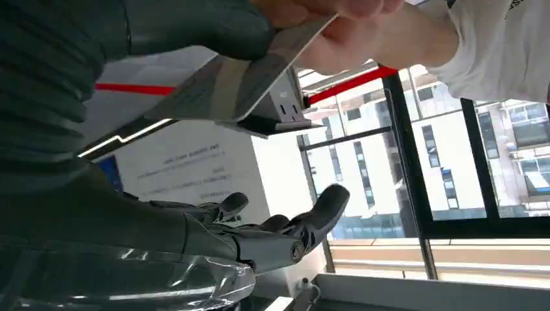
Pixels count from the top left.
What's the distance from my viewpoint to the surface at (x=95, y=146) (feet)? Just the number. 17.6
